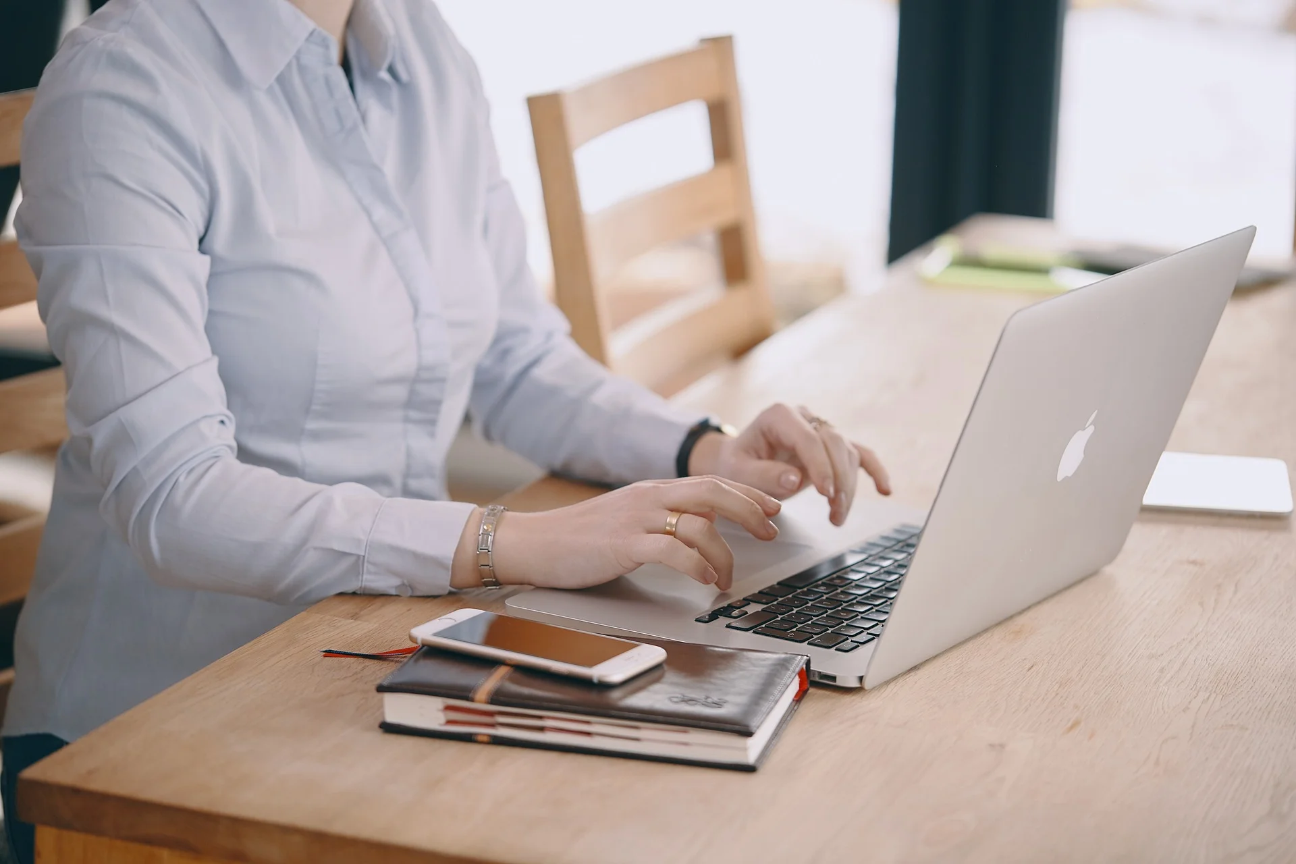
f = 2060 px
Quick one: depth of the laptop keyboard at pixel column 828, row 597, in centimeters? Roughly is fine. 116 centimeters
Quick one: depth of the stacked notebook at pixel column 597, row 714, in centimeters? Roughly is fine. 98 centimeters
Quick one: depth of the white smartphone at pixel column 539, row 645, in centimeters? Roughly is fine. 102 centimeters
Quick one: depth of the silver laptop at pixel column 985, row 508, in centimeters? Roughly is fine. 105 centimeters
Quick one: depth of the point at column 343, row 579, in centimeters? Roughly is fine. 117 centimeters
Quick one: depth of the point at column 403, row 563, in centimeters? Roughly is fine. 116 centimeters
